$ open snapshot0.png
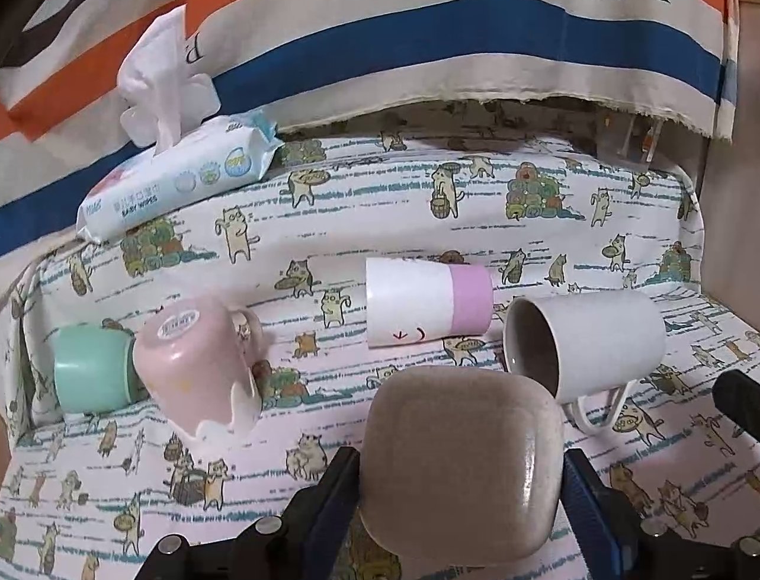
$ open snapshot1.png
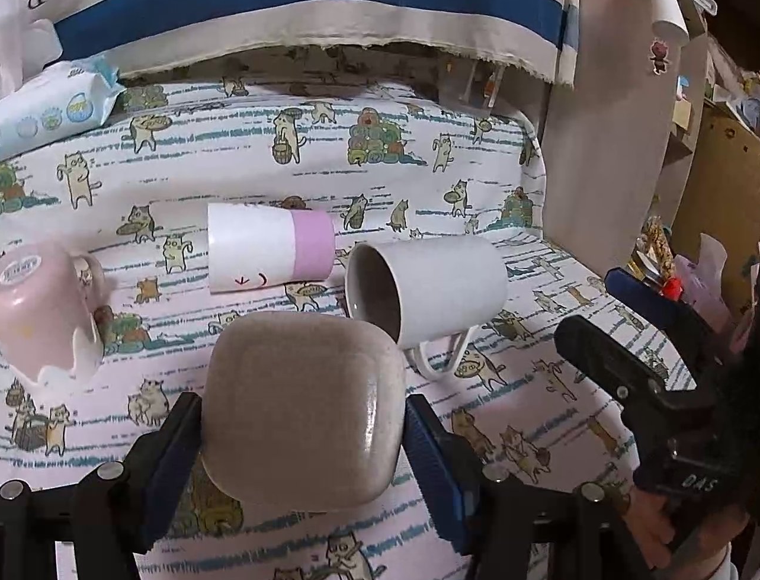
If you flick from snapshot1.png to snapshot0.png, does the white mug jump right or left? right
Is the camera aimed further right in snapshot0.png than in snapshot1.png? no
